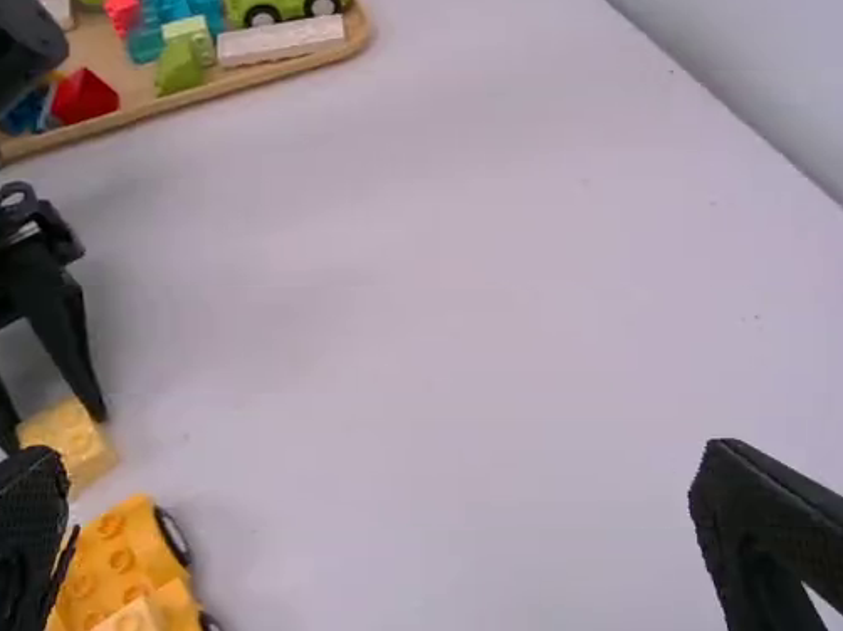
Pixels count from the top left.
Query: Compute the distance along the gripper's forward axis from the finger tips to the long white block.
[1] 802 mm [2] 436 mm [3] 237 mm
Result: 2
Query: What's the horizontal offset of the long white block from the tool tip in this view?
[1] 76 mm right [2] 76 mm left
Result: 2
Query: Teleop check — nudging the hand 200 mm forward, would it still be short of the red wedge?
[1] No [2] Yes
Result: 2
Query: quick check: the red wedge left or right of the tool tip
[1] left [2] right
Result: 1
